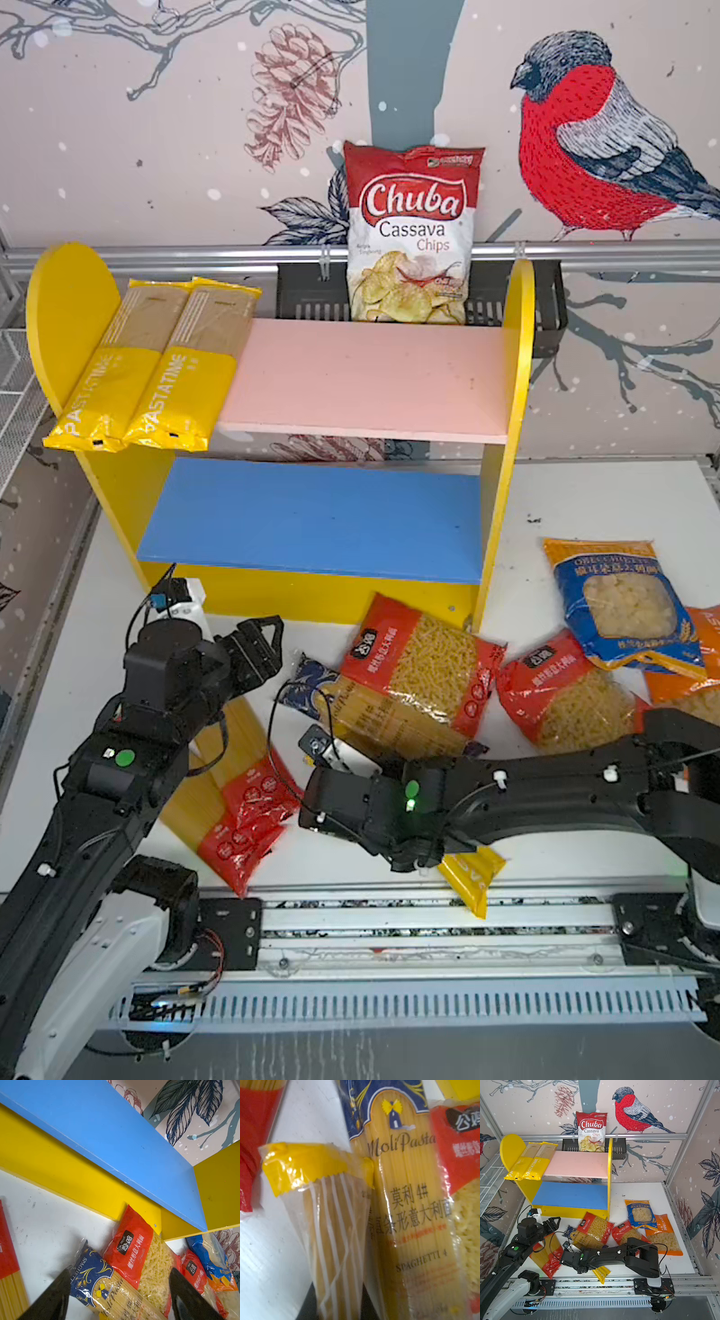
<question>What distance is the spot at pixel x=450, y=1151 from the camera at, in cm? A rough figure will do. Tell me briefly.</question>
<answer>Around 14 cm.</answer>
<question>How much further from the camera does the spot at pixel x=437, y=1120 appear to be than the spot at pixel x=259, y=1140, in cm? A rough figure will do. Tell me briefly.</question>
<answer>By about 5 cm.</answer>
<question>Am I right that the spot at pixel x=349, y=1297 is closer to the camera than the spot at pixel x=418, y=1105, or not?</question>
<answer>Yes</answer>
<question>How far does the spot at pixel x=348, y=1124 lie from the point of view of this shot, in cm? A rough figure will do. Answer in a sentence.</question>
<answer>The spot at pixel x=348, y=1124 sits about 13 cm away.</answer>
<question>Camera-to-spot at pixel x=446, y=1280 range, in cm? A rough figure will do. Tell me briefly.</question>
<answer>Estimated at 13 cm.</answer>
<question>Could you tell me how far apart the spot at pixel x=437, y=1120 and the spot at pixel x=450, y=1151 really are, in cm? A rough figure will do. Answer in a sentence.</question>
<answer>It comes to 3 cm.</answer>
<question>Quick check: how far is the spot at pixel x=418, y=1105 from the spot at pixel x=446, y=1280, in cm? A rough figure will do. Tell me briefly.</question>
<answer>About 13 cm apart.</answer>
